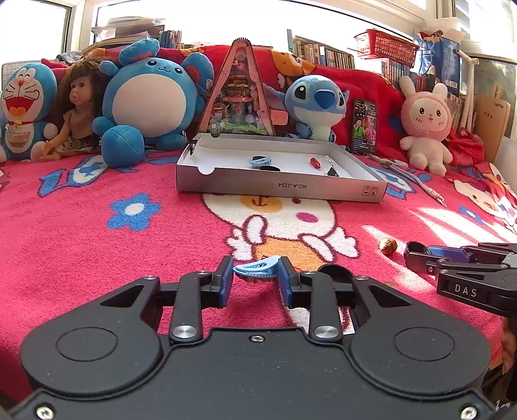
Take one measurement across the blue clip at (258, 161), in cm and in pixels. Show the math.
Real size ≈ 3.5 cm
Edges: (249, 161), (270, 161)
Size in pixels = 270 - 249 = 21 px
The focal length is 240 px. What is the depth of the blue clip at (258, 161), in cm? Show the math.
Distance = focal length · real size / size in pixels = 240 · 3.5 / 21 = 40.0 cm
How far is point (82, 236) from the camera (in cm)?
18.9
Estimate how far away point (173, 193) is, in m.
0.290
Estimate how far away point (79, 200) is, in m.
0.245
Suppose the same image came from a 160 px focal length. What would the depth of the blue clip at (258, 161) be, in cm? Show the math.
Distance = focal length · real size / size in pixels = 160 · 3.5 / 21 = 26.7 cm
